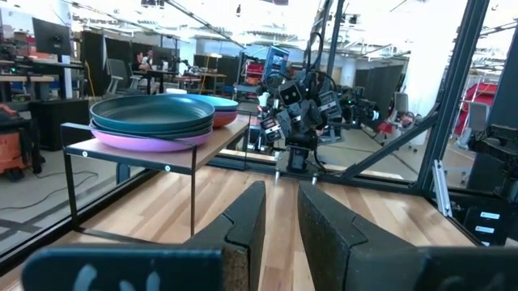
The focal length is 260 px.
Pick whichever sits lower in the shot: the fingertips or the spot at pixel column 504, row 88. The fingertips are lower in the shot.
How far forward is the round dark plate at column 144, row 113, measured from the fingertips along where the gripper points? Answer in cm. That'd be 36.4 cm.
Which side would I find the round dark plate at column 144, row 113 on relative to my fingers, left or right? Left, as far as I can tell.
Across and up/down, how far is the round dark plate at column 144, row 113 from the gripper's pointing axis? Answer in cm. You'd move 22.0 cm to the left and 4.7 cm down.
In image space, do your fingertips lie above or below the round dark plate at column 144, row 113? In the shot, the fingertips are below the round dark plate at column 144, row 113.
